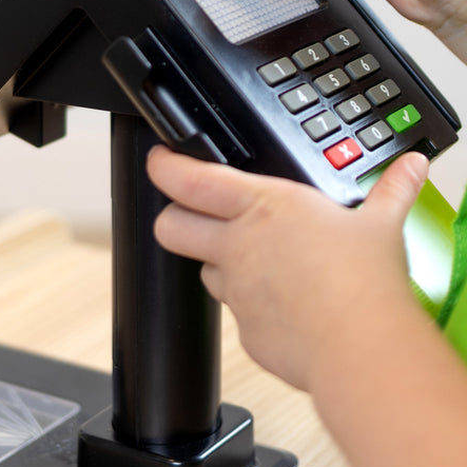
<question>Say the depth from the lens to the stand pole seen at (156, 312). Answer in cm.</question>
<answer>About 60.2 cm.</answer>
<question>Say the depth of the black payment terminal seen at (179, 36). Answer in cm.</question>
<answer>About 54.6 cm.</answer>
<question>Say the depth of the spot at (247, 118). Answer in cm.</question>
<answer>About 53.9 cm.</answer>
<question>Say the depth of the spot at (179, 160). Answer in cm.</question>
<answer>About 53.6 cm.</answer>
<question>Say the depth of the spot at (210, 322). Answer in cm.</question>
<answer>About 61.2 cm.</answer>
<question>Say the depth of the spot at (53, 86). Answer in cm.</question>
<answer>About 59.1 cm.</answer>
